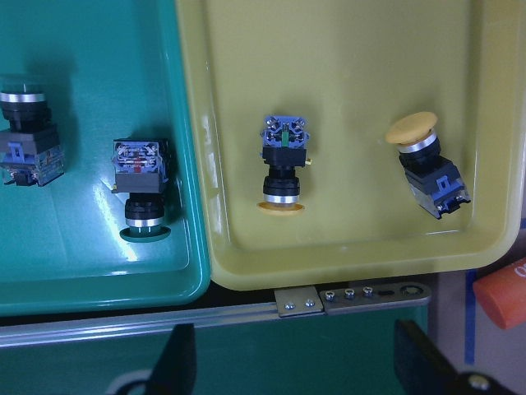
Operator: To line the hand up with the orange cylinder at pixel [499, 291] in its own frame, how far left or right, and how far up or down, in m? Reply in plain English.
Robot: The alignment correction needed for the orange cylinder at pixel [499, 291] in the gripper frame is 0.186 meters right and 0.039 meters down.
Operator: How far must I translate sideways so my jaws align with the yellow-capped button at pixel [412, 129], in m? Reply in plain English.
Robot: The side-to-side move that centers the gripper on the yellow-capped button at pixel [412, 129] is 0.092 meters right.
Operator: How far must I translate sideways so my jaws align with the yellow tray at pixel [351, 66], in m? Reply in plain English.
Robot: The side-to-side move that centers the gripper on the yellow tray at pixel [351, 66] is 0.055 meters right.
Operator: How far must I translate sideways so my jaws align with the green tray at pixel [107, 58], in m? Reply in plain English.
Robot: The side-to-side move that centers the gripper on the green tray at pixel [107, 58] is 0.130 meters left.
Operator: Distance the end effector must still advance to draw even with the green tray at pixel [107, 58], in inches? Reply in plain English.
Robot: In the gripper's forward direction, the gap from the tips to the green tray at pixel [107, 58] measures 5.6 inches.
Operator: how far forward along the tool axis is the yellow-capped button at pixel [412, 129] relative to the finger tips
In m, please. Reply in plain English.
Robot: Along the gripper's pointing direction, the yellow-capped button at pixel [412, 129] lies ahead of the fingertips by 0.122 meters.
